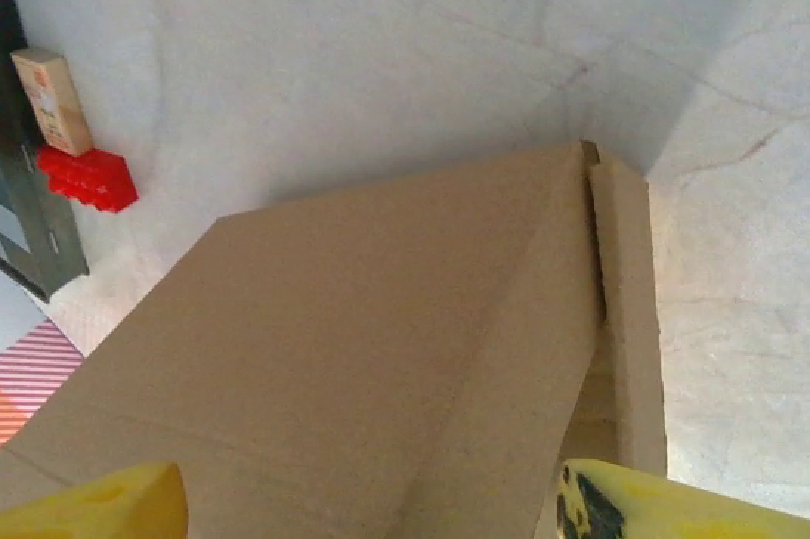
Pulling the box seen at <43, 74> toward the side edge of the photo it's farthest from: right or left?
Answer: right
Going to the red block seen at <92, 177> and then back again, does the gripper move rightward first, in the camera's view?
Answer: no
